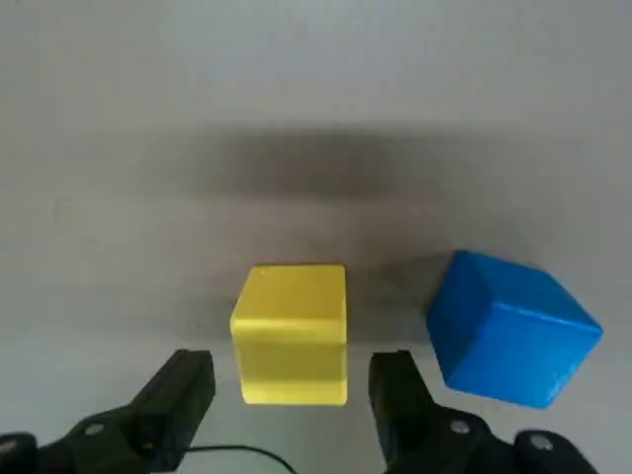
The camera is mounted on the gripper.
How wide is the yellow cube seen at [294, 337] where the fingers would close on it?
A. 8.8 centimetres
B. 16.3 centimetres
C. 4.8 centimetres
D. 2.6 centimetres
C
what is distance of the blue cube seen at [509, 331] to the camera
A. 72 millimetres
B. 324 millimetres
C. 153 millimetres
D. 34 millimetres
C
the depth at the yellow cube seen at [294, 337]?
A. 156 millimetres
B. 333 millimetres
A
